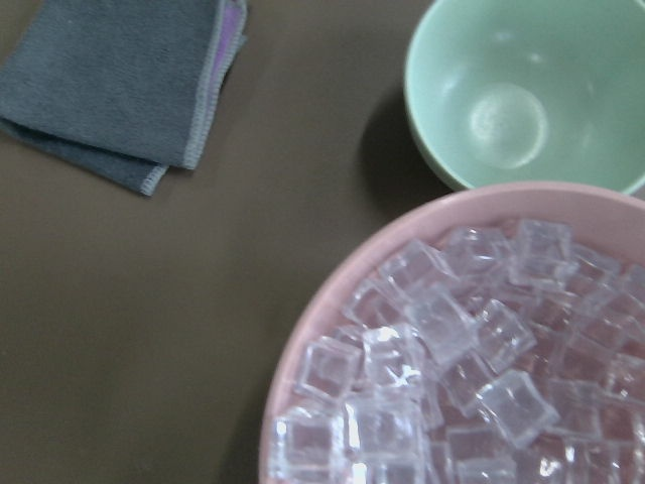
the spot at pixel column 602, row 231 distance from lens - 206 millimeters
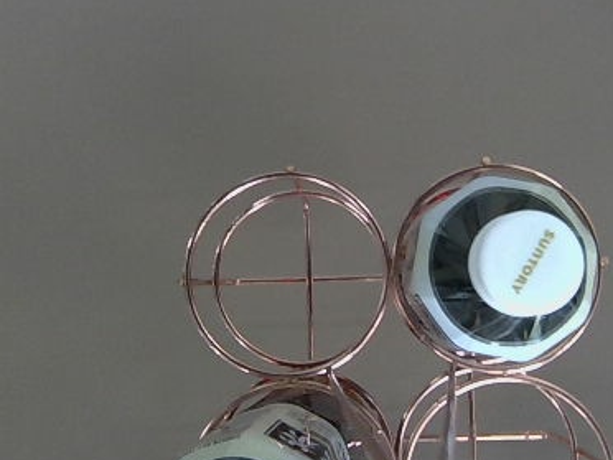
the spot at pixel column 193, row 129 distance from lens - 524 millimeters
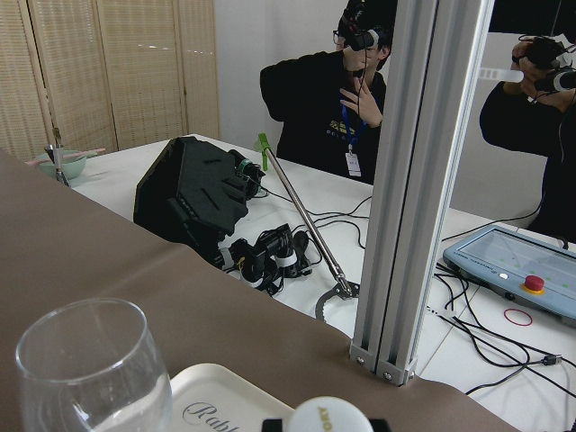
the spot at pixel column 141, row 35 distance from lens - 1968 millimeters
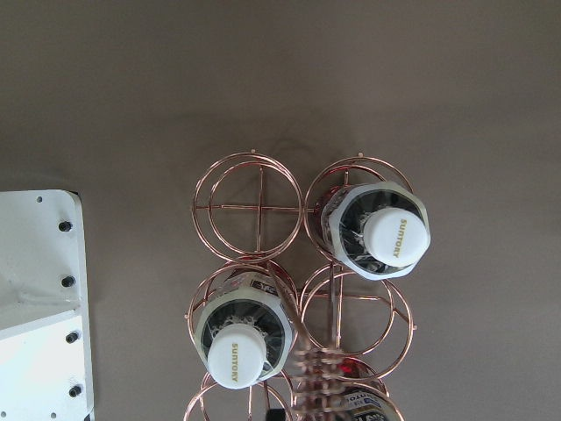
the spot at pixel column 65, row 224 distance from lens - 440 millimeters
